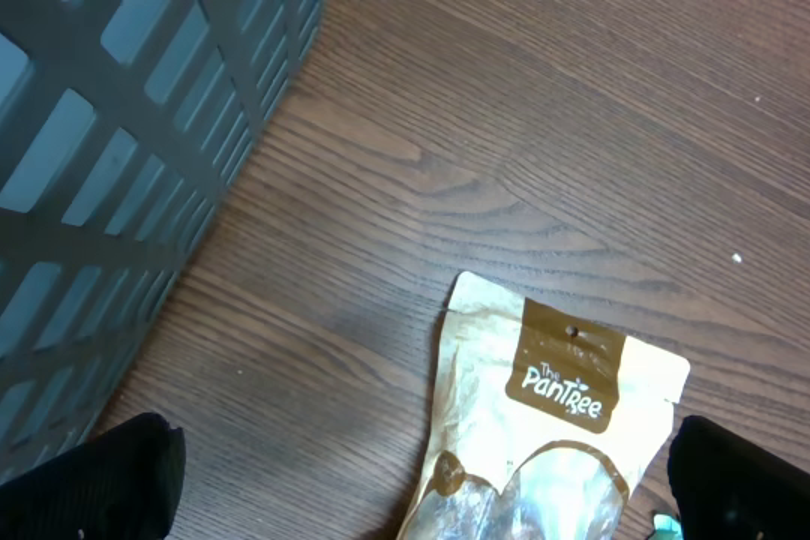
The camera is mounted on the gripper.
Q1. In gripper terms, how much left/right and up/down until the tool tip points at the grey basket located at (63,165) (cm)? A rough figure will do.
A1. 8 to the left, 4 up

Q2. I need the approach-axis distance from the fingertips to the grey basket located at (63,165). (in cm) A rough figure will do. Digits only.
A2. 4

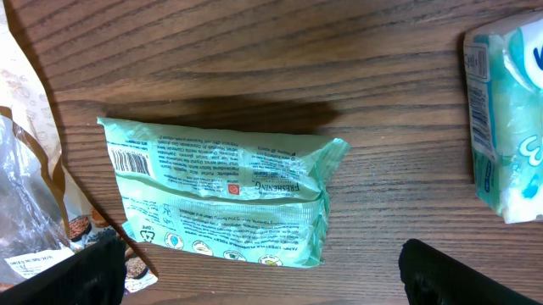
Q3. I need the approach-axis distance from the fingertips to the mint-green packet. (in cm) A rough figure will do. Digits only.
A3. 4

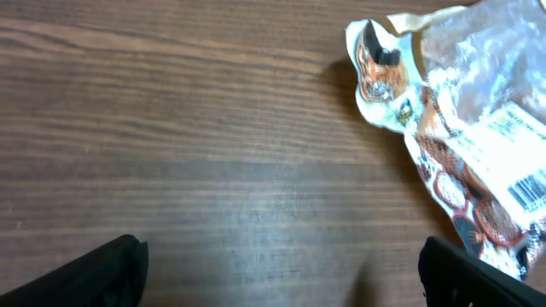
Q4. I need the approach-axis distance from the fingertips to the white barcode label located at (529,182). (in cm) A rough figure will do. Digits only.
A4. 4

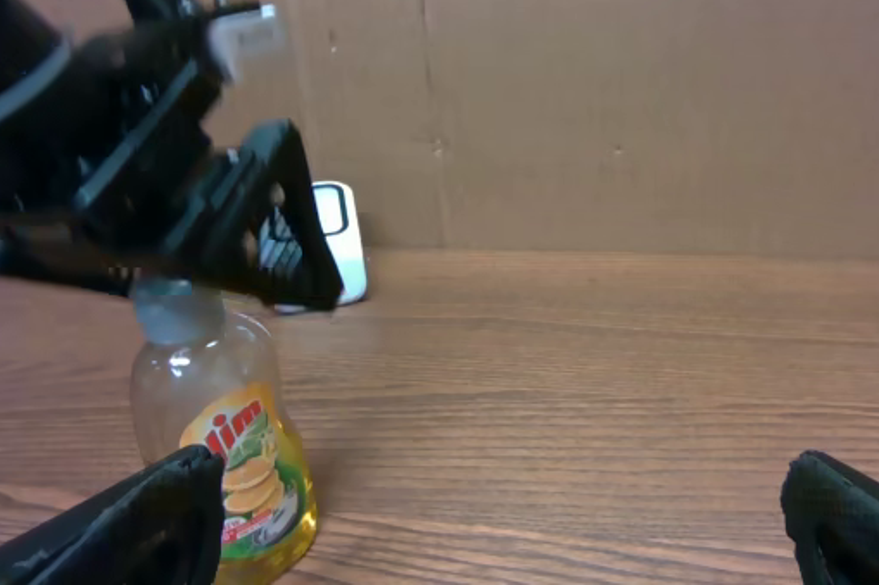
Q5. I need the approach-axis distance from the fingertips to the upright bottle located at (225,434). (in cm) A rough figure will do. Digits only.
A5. 11

